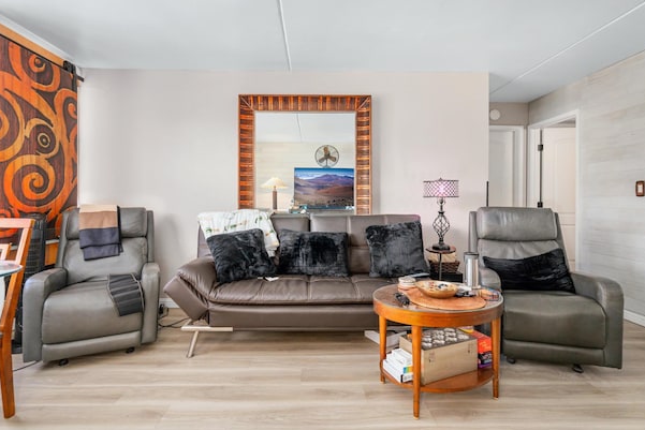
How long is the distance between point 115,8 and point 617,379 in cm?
400

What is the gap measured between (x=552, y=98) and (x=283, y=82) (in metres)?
3.19

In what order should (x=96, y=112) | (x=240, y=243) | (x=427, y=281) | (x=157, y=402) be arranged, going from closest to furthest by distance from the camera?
(x=157, y=402) → (x=427, y=281) → (x=240, y=243) → (x=96, y=112)

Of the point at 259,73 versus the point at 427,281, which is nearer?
the point at 427,281

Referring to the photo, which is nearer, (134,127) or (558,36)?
(558,36)

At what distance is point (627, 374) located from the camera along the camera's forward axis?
205 centimetres

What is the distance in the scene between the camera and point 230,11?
2.32 meters

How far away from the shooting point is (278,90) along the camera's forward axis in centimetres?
333

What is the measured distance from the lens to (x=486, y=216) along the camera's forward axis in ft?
8.88

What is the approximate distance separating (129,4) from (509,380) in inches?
134

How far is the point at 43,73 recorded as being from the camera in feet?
9.09

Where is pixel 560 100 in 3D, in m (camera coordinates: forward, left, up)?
(3.87, -2.74, 1.32)

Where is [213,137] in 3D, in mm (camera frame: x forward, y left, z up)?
(3309, 1096, 772)

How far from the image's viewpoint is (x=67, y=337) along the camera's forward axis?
2.08 metres

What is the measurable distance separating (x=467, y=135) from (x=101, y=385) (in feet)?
11.9

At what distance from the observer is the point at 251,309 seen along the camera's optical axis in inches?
89.8

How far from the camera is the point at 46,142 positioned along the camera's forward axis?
2798 millimetres

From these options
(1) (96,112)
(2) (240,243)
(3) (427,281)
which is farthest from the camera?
(1) (96,112)

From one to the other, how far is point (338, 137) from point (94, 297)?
245cm

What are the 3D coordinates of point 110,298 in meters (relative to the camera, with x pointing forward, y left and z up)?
(2.17, 1.41, -0.55)

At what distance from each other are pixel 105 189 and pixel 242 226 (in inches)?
60.9

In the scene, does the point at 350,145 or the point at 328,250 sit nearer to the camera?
the point at 328,250

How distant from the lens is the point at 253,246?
2.64 m
